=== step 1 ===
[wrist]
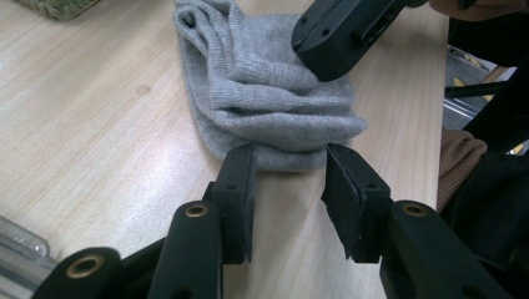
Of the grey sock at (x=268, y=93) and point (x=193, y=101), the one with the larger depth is point (x=193, y=101).
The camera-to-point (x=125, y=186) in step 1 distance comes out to ten centimetres.
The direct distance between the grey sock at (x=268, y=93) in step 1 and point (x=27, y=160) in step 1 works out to nine centimetres.
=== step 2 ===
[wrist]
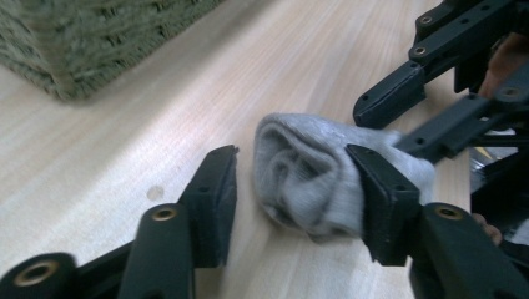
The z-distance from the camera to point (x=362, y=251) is twelve centimetres.
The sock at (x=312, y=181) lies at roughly nine centimetres from the camera.
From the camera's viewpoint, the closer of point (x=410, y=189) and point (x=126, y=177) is point (x=410, y=189).
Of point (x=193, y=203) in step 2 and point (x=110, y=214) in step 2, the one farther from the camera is point (x=110, y=214) in step 2.
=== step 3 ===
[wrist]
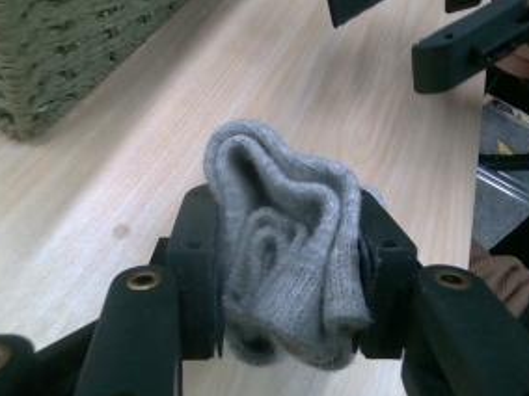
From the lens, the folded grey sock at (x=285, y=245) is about nine centimetres away.
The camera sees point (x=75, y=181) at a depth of sixteen centimetres.
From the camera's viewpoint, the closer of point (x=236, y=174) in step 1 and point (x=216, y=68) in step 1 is point (x=236, y=174) in step 1.
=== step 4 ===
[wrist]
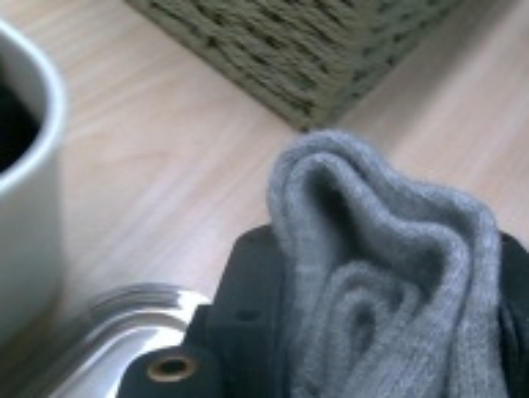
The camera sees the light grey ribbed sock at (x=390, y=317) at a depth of nine centimetres.
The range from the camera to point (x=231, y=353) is eight centimetres.
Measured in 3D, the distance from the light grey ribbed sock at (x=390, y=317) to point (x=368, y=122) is eighteen centimetres.
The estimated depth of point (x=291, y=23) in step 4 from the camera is twenty-one centimetres.
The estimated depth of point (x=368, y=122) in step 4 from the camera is twenty-six centimetres.
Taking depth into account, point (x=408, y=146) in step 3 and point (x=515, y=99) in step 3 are one hundred thirty-two centimetres apart.
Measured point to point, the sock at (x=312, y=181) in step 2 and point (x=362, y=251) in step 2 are six centimetres apart.
